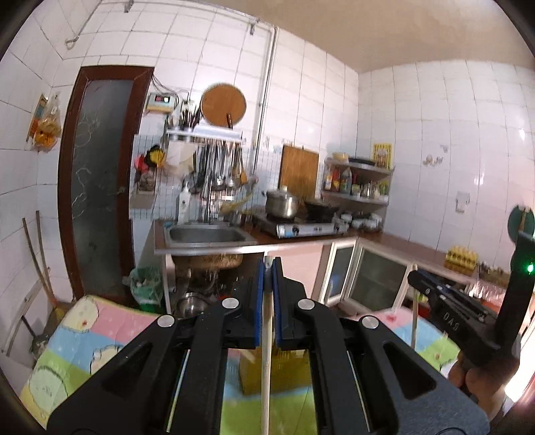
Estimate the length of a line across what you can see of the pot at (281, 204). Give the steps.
True span ~ 24.1 cm
Edges: (265, 205), (299, 200)
Span in pixels = sqrt((299 - 265)**2 + (205 - 200)**2) = 34 px
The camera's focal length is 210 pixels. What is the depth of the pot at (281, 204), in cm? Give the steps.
Depth = focal length * true span / span in pixels = 210 * 24.1 / 34 = 148.9 cm
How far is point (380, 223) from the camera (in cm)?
191.0
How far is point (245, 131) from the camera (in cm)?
156.2
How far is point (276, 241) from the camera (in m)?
1.262
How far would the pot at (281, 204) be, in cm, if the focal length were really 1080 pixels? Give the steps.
Depth = focal length * true span / span in pixels = 1080 * 24.1 / 34 = 765.5 cm
